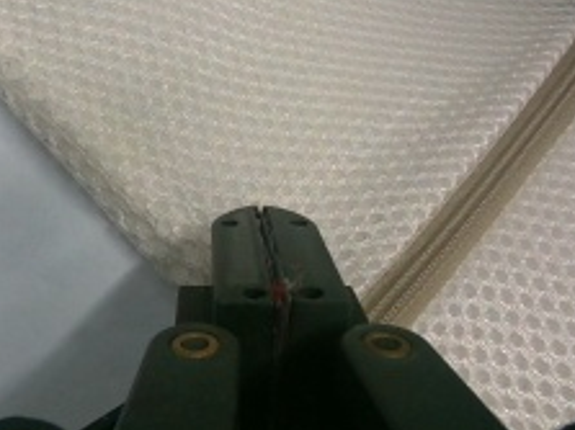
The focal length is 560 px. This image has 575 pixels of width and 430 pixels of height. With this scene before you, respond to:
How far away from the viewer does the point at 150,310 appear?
0.106 m

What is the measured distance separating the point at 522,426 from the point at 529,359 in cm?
1.3

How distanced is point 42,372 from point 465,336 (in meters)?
0.078

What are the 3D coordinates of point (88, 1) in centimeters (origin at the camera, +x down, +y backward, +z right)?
(-4.9, -12.4, -4.5)

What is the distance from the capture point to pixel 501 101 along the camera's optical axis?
151 millimetres

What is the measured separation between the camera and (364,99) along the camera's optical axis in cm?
13.9

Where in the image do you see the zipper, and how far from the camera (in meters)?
[486, 173], 0.140 meters

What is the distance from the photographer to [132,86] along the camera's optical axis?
0.119 metres

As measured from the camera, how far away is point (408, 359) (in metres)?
0.069

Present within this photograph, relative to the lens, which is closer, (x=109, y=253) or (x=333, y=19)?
(x=109, y=253)

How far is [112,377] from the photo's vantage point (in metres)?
0.098

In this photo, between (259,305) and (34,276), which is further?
(34,276)

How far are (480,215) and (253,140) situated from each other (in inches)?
2.16

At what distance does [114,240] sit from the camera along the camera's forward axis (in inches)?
4.26

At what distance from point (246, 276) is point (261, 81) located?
2.61 inches

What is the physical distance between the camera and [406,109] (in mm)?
141

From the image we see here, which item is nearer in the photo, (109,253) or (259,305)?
(259,305)

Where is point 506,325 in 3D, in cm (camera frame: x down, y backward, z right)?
(2.2, -11.5, 4.2)
